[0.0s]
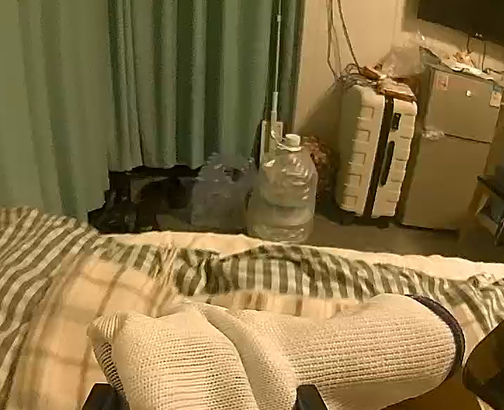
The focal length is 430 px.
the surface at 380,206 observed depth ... 1.98 meters
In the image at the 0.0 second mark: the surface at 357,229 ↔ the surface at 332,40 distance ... 0.95 meters
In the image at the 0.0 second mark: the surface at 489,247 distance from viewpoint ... 1.60 meters
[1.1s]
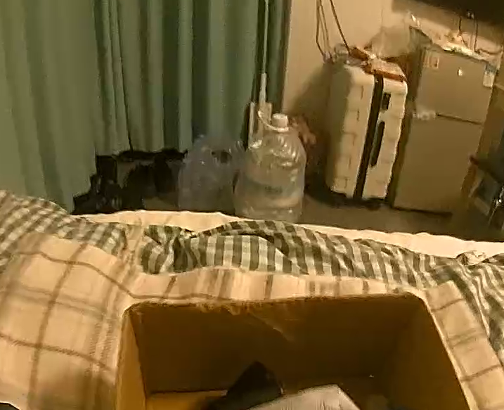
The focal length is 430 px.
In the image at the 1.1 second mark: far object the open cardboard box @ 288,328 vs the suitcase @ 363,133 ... The suitcase
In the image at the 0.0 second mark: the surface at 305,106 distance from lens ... 2.21 meters
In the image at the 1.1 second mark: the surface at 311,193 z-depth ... 2.05 meters
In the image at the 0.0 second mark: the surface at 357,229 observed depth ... 1.98 meters
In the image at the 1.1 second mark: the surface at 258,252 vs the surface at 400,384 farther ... The surface at 258,252
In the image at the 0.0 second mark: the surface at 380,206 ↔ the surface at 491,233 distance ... 0.56 meters
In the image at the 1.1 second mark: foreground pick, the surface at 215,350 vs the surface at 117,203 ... The surface at 215,350
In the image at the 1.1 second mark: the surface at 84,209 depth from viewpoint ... 1.74 meters
